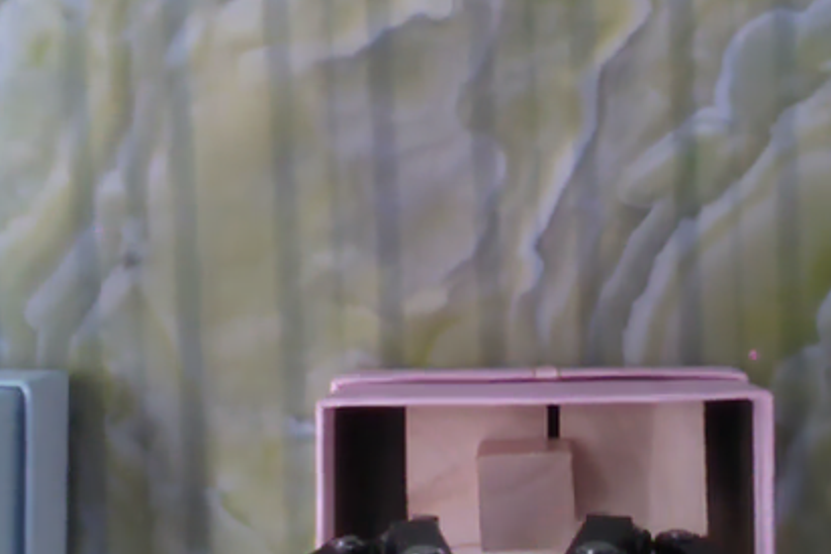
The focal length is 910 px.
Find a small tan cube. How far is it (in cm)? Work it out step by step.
Position in the image: (524, 466)
Endpoints: (479, 496), (574, 492)
Span in pixels = √((574 - 479)² + (496 - 492)²) = 95 px
Physical span ≈ 3.1 cm
Distance from the camera = focal length × physical span / span in pixels = 910 × 3.1 / 95 = 29.7 cm
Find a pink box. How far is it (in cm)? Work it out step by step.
Position in the image: (664, 429)
Endpoints: (318, 475), (773, 475)
Span in pixels = 773 - 318 = 455 px
Physical span ≈ 14.5 cm
Distance from the camera = focal length × physical span / span in pixels = 910 × 14.5 / 455 = 29.0 cm
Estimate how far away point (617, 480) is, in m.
0.305
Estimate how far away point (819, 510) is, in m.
0.364
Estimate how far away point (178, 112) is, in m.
0.360
